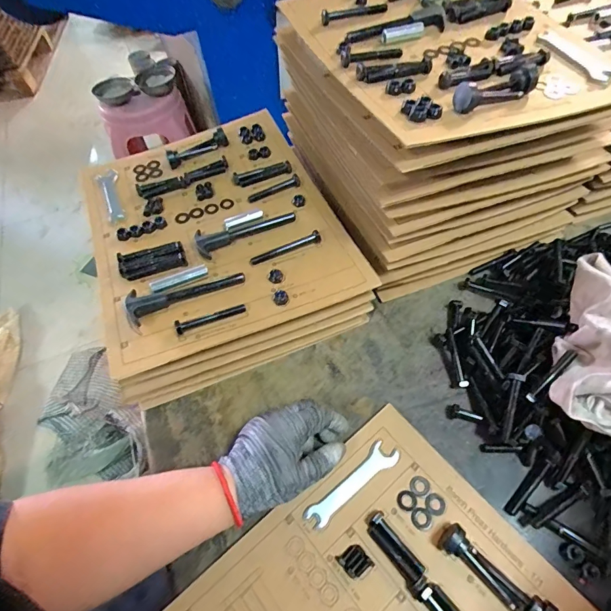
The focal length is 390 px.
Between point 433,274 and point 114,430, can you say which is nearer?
point 433,274

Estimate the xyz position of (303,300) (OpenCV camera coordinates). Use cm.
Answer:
(-0.2, -0.6, 44.2)

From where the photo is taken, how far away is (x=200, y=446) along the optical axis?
43.8 centimetres

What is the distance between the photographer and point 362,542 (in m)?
0.374

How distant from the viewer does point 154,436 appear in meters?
0.448

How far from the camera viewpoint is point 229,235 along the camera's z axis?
49.6 cm

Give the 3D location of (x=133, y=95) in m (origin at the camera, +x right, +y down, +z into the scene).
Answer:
(-0.607, -0.743, 1.371)

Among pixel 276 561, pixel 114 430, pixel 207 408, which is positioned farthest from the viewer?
pixel 114 430

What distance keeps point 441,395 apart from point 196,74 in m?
1.441

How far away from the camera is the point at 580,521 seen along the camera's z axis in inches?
14.93

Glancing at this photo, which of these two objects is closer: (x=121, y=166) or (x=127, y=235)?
(x=127, y=235)

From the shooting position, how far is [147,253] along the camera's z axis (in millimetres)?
469

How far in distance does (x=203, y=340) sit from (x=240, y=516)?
17.2 centimetres

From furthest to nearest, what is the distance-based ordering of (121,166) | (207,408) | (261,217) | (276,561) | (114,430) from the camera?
(114,430), (121,166), (261,217), (207,408), (276,561)

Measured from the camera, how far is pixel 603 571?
354mm

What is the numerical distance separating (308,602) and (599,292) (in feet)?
1.343

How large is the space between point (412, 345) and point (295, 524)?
0.817ft

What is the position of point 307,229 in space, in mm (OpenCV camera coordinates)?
(3, -98, 503)

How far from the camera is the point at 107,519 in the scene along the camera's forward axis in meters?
0.333

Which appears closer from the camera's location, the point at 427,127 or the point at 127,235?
the point at 427,127

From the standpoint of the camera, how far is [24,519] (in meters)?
0.308

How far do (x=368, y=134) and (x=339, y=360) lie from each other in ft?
0.866

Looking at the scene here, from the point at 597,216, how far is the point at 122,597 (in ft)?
2.644
